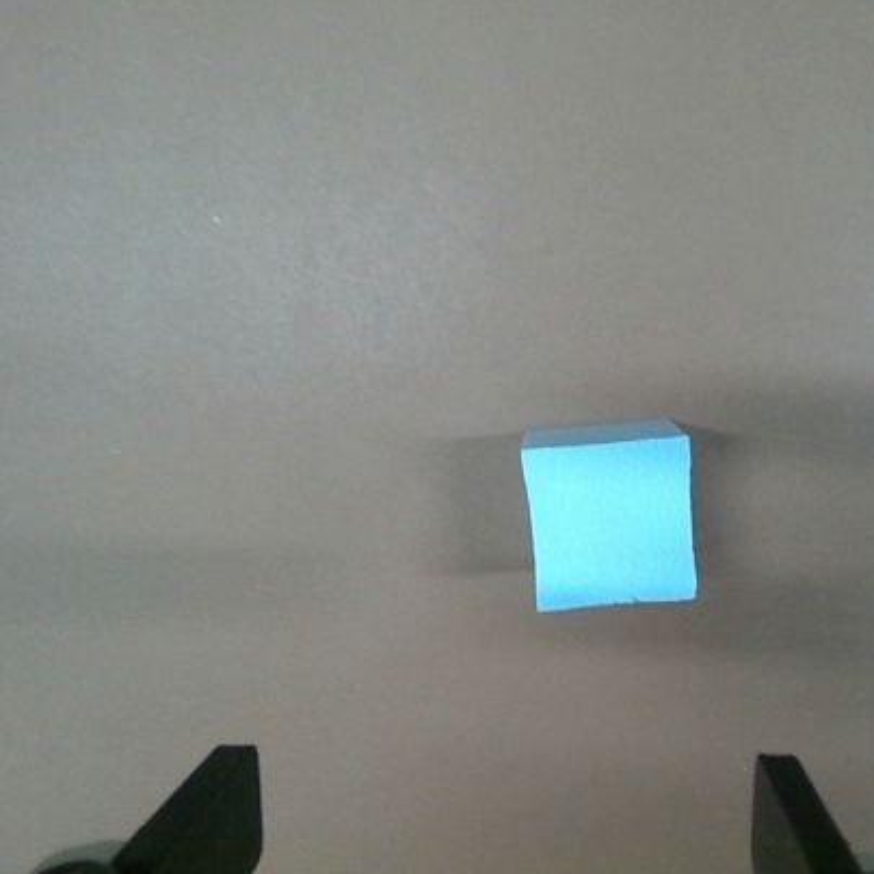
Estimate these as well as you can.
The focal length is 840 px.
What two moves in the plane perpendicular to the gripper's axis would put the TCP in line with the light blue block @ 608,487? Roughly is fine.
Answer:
The in-plane displacement from the gripper axis to the light blue block @ 608,487 amounts to 3 cm right and 5 cm up.
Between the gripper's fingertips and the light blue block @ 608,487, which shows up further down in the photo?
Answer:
In the photo, the gripper's fingertips appear further down.
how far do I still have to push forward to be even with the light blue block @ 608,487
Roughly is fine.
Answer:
14 cm along the approach axis.
